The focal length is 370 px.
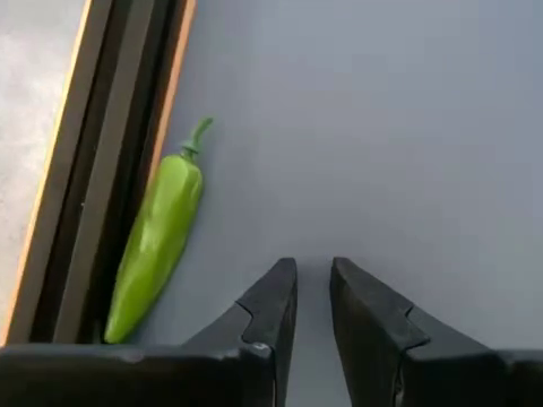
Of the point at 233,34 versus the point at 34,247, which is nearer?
the point at 34,247

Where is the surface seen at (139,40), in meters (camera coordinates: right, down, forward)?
(-0.038, -0.047, 0.107)

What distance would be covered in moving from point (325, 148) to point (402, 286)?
4.6 cm

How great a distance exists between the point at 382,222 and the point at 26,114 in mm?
111

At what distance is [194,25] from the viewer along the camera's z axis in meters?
0.120

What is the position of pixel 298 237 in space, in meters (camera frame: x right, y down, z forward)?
(0.008, 0.010, 0.106)

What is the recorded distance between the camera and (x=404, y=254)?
10.4 centimetres

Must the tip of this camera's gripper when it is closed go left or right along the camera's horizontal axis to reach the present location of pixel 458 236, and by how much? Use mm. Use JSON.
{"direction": "right", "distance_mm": 40}

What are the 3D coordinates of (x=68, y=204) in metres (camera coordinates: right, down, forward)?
(-0.053, 0.000, 0.098)

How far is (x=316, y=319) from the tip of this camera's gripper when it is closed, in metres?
0.014

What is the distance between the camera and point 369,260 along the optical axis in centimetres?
10.4

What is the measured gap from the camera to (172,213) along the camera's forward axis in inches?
3.99

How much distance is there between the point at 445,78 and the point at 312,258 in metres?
0.068

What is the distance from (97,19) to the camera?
0.106 m

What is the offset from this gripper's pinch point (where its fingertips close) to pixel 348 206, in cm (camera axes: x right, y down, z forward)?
(0.9, -1.9, -0.2)

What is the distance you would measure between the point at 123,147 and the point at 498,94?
0.363 feet

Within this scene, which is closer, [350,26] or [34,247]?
[34,247]

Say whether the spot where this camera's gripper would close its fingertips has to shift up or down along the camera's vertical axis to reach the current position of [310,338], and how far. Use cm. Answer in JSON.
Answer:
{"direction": "down", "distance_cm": 1.8}

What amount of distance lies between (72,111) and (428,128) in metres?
0.101

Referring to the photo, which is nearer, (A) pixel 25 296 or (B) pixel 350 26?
(A) pixel 25 296

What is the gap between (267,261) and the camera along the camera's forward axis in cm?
10.6

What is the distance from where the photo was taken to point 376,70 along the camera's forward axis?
0.112m

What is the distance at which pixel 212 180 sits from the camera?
4.35 inches

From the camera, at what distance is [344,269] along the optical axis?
9.0cm
